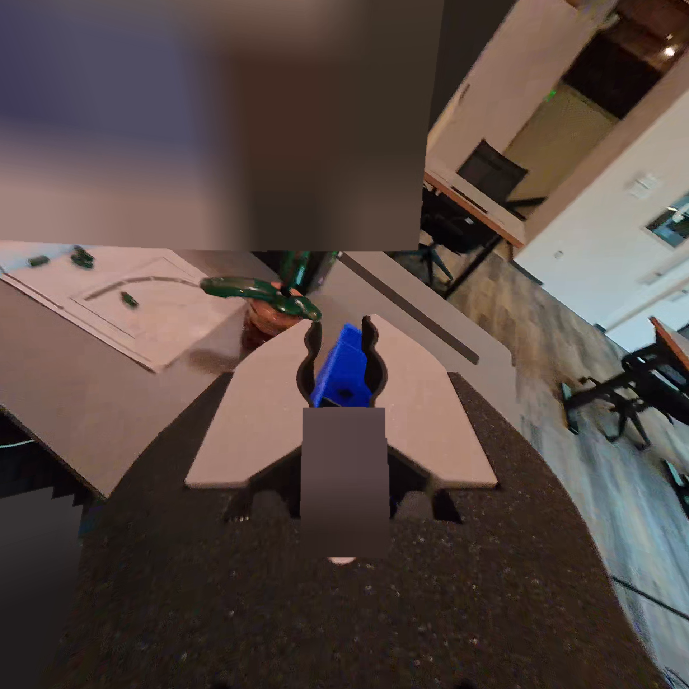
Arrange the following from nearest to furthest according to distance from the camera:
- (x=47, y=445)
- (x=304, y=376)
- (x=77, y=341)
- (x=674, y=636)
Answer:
(x=304, y=376), (x=47, y=445), (x=77, y=341), (x=674, y=636)

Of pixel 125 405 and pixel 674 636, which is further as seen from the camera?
pixel 674 636

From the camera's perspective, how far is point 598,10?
4345 mm

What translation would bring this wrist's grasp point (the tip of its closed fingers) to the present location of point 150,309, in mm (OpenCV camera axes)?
(-247, -35, 228)

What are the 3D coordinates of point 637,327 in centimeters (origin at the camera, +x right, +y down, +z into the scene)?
(395.5, -22.5, 390.6)

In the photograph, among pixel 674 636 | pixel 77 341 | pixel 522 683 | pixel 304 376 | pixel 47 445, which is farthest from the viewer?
pixel 674 636

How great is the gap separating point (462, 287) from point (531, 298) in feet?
4.858

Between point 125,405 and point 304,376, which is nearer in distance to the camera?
point 304,376

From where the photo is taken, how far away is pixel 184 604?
0.139 feet

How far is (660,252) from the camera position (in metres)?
3.492

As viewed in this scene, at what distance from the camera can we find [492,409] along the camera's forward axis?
0.080 meters

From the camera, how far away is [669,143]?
3.073m

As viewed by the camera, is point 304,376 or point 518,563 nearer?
point 518,563

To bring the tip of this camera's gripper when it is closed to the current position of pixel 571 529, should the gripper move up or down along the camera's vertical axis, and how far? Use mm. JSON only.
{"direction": "down", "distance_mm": 46}

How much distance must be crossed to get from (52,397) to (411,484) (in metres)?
0.351

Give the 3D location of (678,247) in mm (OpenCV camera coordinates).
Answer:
(3938, -1145, 3409)

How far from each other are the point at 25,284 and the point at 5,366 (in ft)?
0.361

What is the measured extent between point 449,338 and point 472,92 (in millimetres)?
5989

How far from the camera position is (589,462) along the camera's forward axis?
1912 millimetres

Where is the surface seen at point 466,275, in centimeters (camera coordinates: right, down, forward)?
(88.2, -50.1, 208.6)

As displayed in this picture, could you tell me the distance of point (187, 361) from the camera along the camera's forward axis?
350 mm

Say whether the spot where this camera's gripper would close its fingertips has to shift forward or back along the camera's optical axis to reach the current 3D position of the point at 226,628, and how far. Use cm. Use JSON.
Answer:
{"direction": "back", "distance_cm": 10.3}

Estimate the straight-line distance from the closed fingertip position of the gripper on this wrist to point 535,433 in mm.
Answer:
2181

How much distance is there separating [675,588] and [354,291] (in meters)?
2.375

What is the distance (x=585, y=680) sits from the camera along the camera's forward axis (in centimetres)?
3.7

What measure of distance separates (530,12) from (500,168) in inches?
151.03

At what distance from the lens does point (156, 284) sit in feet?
1.309
